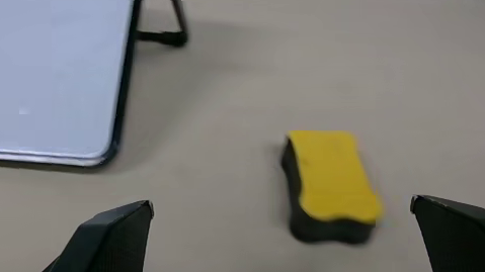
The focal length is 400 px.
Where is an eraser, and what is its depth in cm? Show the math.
Pixel: (332, 178)
Edge pixels: (288, 187), (372, 187)
Span in the image = 372 − 288 = 84 px
True span ≈ 3.9 cm
Depth = focal length × true span ÷ span in the image = 400 × 3.9 ÷ 84 = 18.6 cm
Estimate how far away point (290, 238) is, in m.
0.182
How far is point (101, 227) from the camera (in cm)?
7.8
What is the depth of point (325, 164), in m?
0.195
